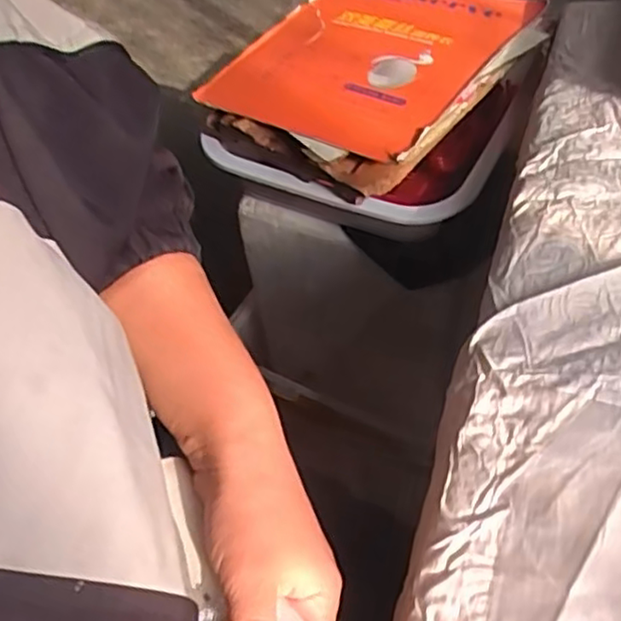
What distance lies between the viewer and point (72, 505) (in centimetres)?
21.9

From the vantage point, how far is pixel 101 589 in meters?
0.22

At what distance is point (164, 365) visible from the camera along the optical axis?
12.77 inches

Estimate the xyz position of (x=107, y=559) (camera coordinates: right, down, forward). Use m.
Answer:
(-0.065, 0.080, 0.225)

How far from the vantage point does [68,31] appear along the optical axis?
297mm

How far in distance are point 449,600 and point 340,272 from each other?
1.422ft

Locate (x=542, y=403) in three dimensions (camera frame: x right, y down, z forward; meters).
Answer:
(0.131, 0.052, 0.370)

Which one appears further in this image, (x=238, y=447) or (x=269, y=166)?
(x=269, y=166)

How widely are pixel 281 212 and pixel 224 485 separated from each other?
1.435 feet

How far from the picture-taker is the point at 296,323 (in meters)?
0.79

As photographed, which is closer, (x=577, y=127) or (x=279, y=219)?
(x=577, y=127)

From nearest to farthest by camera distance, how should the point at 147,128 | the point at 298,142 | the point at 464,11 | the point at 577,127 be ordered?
the point at 147,128 < the point at 577,127 < the point at 298,142 < the point at 464,11

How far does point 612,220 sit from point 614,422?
163mm

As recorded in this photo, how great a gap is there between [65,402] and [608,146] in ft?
1.49

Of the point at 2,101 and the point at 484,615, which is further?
the point at 484,615

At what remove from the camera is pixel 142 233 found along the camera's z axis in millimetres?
351

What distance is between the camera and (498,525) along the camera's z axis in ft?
1.10

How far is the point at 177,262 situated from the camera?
355 millimetres

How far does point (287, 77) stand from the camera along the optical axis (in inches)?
25.11

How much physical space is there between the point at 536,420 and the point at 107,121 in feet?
0.88

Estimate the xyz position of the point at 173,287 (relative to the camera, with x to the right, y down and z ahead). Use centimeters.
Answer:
(-7.0, -1.2, 34.7)

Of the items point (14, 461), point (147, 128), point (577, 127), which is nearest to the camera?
point (14, 461)

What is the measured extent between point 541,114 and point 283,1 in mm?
1500
